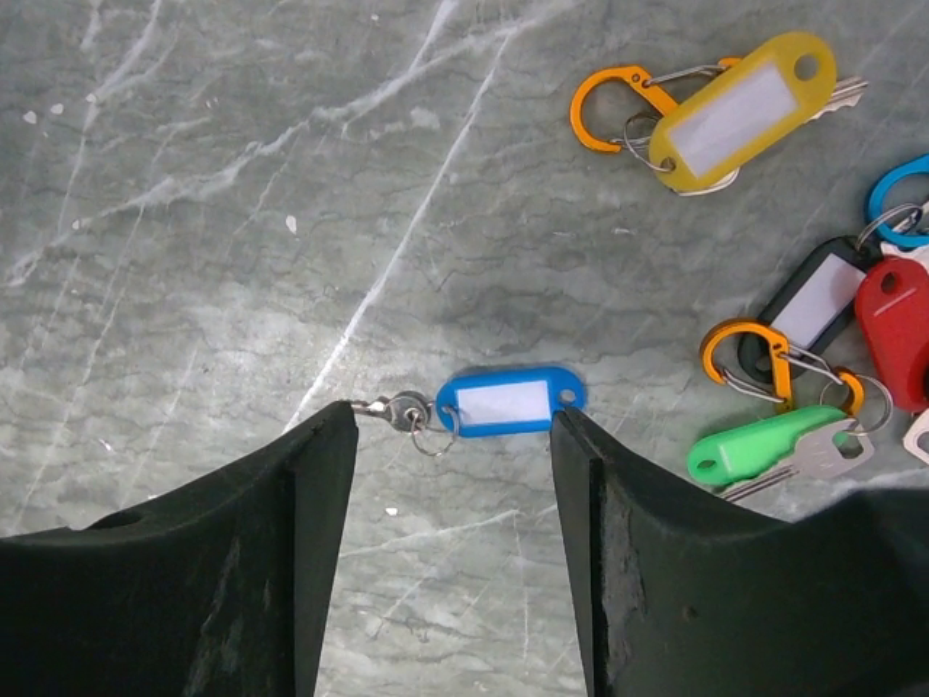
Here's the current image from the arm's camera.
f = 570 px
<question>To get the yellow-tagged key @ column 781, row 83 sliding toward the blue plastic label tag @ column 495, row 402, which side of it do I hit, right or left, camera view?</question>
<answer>right</answer>
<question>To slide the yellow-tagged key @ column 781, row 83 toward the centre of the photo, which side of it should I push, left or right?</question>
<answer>right</answer>
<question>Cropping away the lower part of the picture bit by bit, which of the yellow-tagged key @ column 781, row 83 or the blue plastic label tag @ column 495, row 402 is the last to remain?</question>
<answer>the yellow-tagged key</answer>
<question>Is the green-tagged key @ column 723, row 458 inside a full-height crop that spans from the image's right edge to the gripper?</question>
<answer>yes</answer>
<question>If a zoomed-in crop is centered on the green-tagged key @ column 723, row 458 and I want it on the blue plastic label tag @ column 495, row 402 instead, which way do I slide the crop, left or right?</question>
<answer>left</answer>
